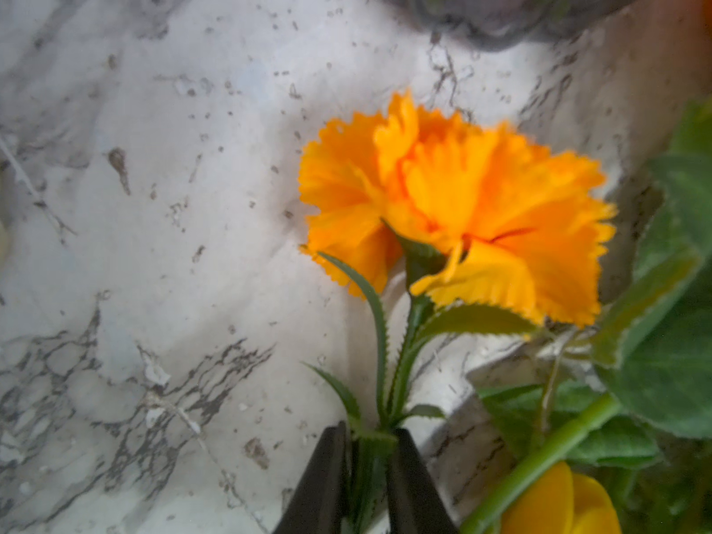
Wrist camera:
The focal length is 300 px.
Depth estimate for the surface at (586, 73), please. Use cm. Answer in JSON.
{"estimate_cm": 9.3}

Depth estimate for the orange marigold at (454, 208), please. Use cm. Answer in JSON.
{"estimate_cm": 6.7}

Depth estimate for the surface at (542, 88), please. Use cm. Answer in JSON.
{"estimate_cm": 9.4}

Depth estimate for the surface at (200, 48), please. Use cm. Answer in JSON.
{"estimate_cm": 9.7}

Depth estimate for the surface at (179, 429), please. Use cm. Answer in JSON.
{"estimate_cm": 9.9}

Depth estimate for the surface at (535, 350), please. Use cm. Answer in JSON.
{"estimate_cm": 9.3}

